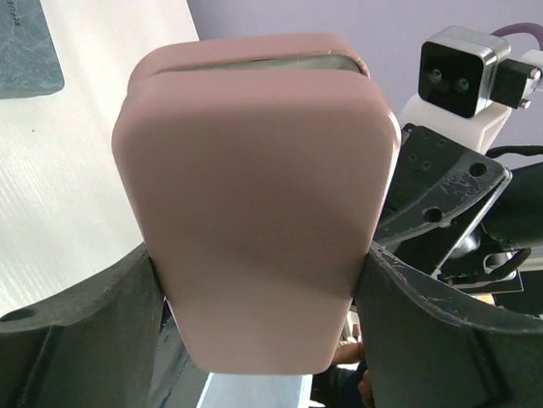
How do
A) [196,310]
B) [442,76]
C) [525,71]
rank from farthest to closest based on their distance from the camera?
[442,76], [525,71], [196,310]

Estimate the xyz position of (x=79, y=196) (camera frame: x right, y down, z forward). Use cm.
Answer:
(-17.4, -0.7, 34.0)

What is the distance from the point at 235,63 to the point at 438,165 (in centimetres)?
15.5

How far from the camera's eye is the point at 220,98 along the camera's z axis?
0.084 metres

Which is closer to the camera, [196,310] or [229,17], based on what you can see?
[196,310]

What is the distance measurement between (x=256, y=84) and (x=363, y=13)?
0.653 meters

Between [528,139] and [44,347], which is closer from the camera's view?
[44,347]

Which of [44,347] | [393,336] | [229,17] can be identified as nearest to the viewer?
[44,347]

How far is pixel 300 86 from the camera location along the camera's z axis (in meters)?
0.086

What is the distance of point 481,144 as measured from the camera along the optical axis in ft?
0.752

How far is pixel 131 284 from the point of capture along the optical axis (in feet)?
0.329

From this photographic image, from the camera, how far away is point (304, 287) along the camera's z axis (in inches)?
5.11

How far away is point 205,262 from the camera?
0.118m

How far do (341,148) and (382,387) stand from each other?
0.251 ft

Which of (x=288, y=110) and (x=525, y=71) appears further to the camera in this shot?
(x=525, y=71)

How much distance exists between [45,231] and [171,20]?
1.271 ft

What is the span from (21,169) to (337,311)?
27.2cm

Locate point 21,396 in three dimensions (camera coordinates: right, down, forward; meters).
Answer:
(-0.040, 0.031, 0.060)

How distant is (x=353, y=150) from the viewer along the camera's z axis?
0.301 feet

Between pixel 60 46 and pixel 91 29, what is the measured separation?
0.057 m

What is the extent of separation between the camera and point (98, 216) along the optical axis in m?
0.359

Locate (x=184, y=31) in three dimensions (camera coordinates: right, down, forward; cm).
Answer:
(-13.8, -27.3, 58.8)

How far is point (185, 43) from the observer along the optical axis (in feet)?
0.341
